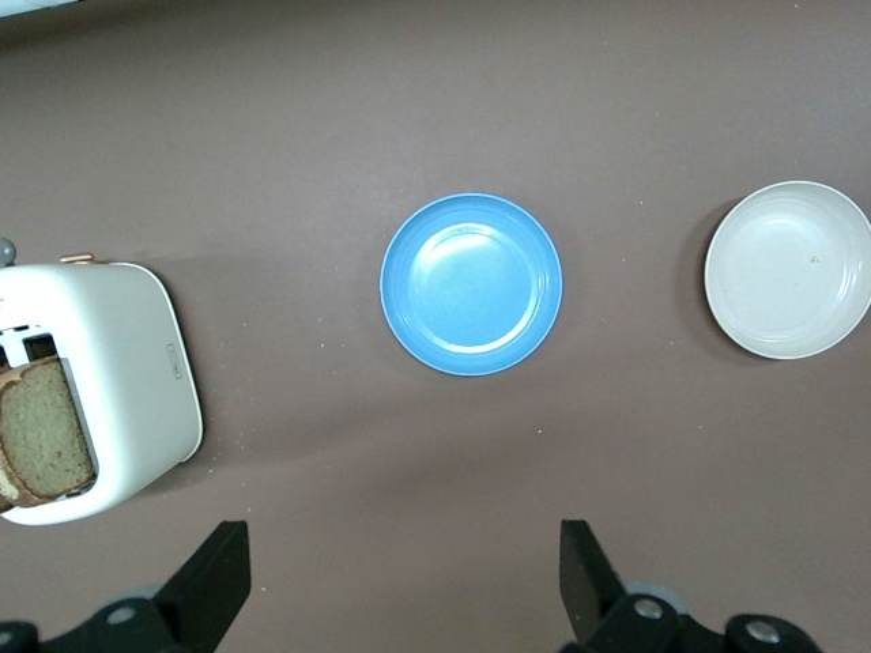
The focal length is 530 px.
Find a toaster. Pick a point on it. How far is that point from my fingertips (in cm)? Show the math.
Where the fingertips would meet: pixel (406, 531), depth ~ 16.4 cm
Toaster: pixel (98, 316), depth ~ 45.2 cm
Forward = object depth - fingertip depth = 45.2 - 16.4 = 28.8 cm
Right of the fingertips ~ -28.4 cm
Down from the fingertips ~ -7.6 cm
Distance = sqrt(forward**2 + right**2 + down**2) = sqrt(28.8**2 + (-28.4)**2 + (-7.6)**2) = 41.2 cm
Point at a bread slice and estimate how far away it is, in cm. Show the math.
Pixel: (46, 463)
Edges: (12, 369), (53, 499)
Size in pixels = sqrt((53 - 12)**2 + (499 - 369)**2) = 136 px
Actual size ~ 10.6 cm
Distance = focal length * actual size / size in pixels = 530 * 10.6 / 136 = 41.3 cm
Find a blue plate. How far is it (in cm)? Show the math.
Pixel: (470, 271)
Edges: (471, 193), (471, 374)
Size in pixels = 374 - 193 = 181 px
Actual size ~ 19.8 cm
Distance = focal length * actual size / size in pixels = 530 * 19.8 / 181 = 58.0 cm
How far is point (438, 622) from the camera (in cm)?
63.7
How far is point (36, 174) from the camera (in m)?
0.572
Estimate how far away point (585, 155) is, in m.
0.585
